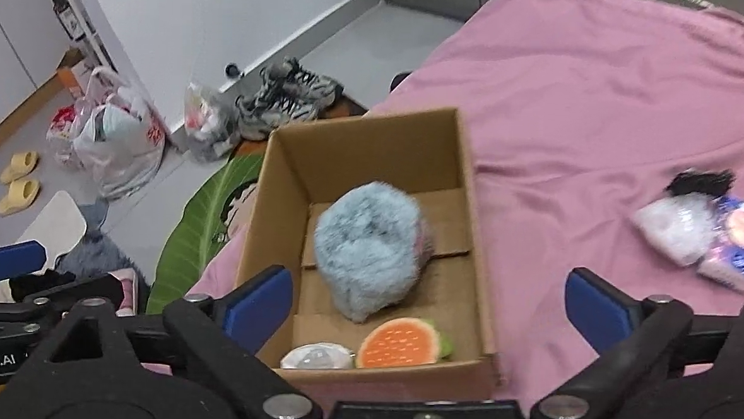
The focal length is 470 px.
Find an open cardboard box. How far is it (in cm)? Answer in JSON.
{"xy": [364, 127], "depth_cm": 37.9}
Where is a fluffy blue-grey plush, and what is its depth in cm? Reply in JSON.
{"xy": [367, 248], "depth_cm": 33.0}
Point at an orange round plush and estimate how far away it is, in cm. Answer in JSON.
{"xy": [402, 342], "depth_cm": 30.4}
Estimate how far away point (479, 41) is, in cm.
58.5
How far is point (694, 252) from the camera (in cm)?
31.2
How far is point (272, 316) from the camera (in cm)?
11.7
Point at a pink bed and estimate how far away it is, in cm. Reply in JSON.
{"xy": [635, 96], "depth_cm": 46.7}
